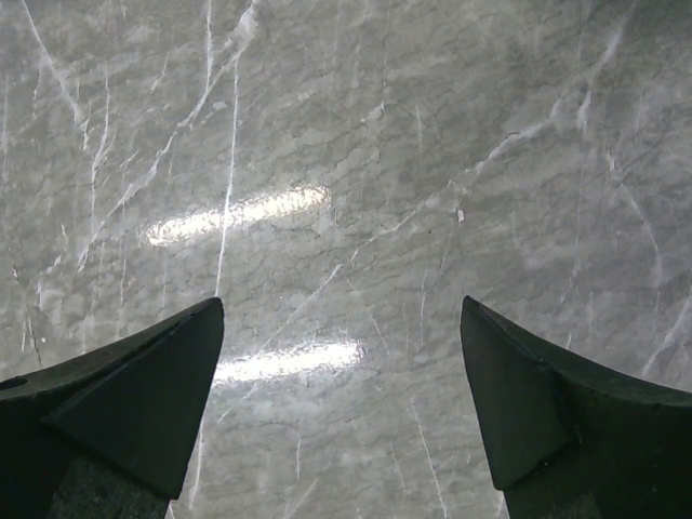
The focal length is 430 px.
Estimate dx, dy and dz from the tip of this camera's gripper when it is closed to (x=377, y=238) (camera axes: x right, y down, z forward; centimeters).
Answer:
(2.1, -3.1, 12.7)

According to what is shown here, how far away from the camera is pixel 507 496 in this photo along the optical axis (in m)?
0.103

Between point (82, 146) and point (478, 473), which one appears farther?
point (82, 146)

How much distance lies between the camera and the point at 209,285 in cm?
30.0

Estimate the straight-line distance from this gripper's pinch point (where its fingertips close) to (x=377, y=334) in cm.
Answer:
13.9

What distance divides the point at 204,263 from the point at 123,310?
0.077m

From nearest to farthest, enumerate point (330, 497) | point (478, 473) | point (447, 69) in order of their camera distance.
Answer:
1. point (447, 69)
2. point (478, 473)
3. point (330, 497)

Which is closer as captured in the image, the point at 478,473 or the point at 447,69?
the point at 447,69

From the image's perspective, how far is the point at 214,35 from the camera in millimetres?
279

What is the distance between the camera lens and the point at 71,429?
7.1 centimetres

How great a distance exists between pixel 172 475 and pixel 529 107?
25.4 centimetres

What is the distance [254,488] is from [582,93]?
343mm

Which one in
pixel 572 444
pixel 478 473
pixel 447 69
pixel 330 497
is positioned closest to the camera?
pixel 572 444

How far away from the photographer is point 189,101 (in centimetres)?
28.8

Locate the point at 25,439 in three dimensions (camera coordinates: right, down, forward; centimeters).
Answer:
(-4.8, 2.7, 6.2)

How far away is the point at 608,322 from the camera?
10.12 inches

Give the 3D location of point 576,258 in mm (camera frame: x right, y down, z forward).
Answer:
(135, 1, 256)

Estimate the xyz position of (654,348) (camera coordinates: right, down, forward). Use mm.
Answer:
(182, 55, 254)

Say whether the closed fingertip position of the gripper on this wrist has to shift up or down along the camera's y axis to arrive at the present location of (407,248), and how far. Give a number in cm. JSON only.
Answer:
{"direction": "up", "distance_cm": 2.4}

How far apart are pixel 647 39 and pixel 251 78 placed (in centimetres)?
23.7

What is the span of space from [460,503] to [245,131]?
0.948 feet

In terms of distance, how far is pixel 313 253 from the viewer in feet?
0.933

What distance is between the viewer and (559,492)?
0.253 ft

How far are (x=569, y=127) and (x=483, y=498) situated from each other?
245 millimetres

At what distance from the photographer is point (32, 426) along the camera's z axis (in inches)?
2.48

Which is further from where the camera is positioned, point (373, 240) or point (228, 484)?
point (228, 484)

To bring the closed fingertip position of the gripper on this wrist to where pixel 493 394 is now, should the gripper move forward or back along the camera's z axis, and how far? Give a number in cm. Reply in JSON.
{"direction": "back", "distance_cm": 3.7}
